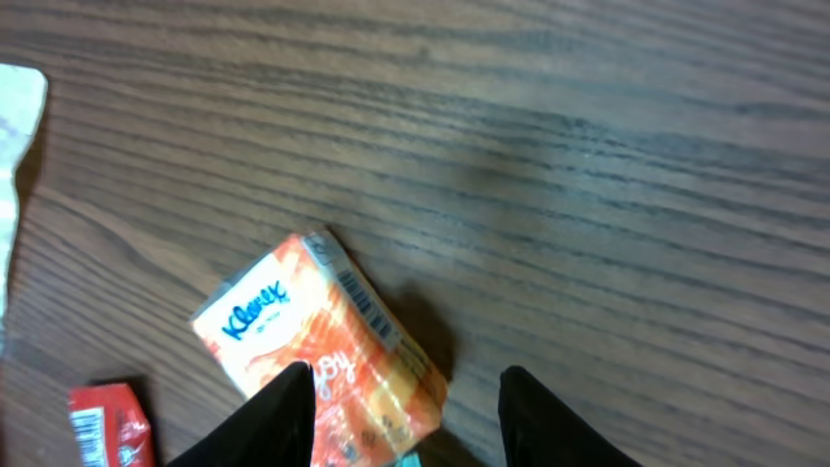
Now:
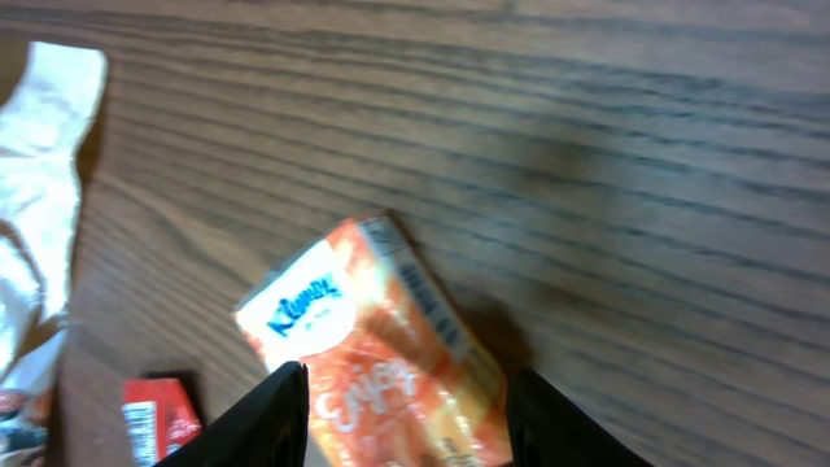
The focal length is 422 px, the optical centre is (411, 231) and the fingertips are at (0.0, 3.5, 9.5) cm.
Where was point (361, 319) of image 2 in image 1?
[306, 320]
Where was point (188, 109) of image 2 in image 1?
[134, 129]
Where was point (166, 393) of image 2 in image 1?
[115, 398]
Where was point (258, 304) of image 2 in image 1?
[213, 312]
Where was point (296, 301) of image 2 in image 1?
[247, 308]
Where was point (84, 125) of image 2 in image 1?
[25, 142]
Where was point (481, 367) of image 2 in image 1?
[410, 354]
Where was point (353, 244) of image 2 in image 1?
[297, 256]
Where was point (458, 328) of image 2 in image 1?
[390, 323]
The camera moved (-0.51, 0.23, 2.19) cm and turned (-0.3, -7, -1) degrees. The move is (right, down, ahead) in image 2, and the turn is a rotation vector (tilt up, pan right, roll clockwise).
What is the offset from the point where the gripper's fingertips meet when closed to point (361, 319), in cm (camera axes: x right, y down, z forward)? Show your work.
Match in image 1: (306, 320)
Lens distortion: small
Without the rotation = (306, 320) rotated by (0.3, 7, 1) degrees = (358, 314)
Parallax in y = 314 - 319 = -5 px, too small to triangulate
Depth by eye ≈ 11.3 cm
Right of the camera = (x - centre x) * depth / focal length = (361 - 411) * 11.3 / 422 = -1.3 cm
Down from the camera = (y - centre y) * depth / focal length = (319 - 231) * 11.3 / 422 = 2.4 cm
From the fingertips = (right, down, depth) - fingertips = (-1.3, 2.4, 11.3) - (0.0, 3.5, 9.5) = (-1.3, -1.1, 1.8) cm
Between the fingers? no
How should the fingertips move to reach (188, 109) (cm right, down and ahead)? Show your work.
Match in image 1: (134, 129)
Lens distortion: small
Without the rotation = (134, 129) rotated by (0.3, 7, 1) degrees = (204, 130)
Parallax in y = 130 - 109 = 21 px
Pixels from centre = 130 - 231 = -101 px
Depth = (focal length * move down - pixels from centre * move ahead) / parallax = (422 * 0.23 - (-101) * 2.19) / 21 = (97.06 - (-221.19)) / 21 = 318.25 / 21 = 15.2 cm
Right of the camera = (x - centre x) * depth / focal length = (188 - 411) * 15.2 / 422 = -8.0 cm
Down from the camera = (y - centre y) * depth / focal length = (109 - 231) * 15.2 / 422 = -4.4 cm
From the fingertips = (right, down, depth) - fingertips = (-8.0, -4.4, 15.2) - (0.0, 3.5, 9.5) = (-8.0, -7.9, 5.7) cm
Between the fingers? no
